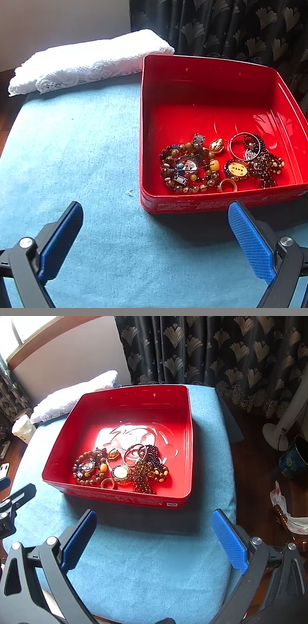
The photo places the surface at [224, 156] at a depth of 27 cm.
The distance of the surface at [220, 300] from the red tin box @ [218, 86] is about 35 cm.
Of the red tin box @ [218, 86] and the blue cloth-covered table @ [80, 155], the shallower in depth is the blue cloth-covered table.
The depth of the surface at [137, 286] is 18 cm.
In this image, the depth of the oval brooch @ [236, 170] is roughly 25 cm.
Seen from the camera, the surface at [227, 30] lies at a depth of 73 cm.
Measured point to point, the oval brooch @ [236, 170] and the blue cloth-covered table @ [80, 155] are 22 cm apart.
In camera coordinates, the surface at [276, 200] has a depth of 21 cm.
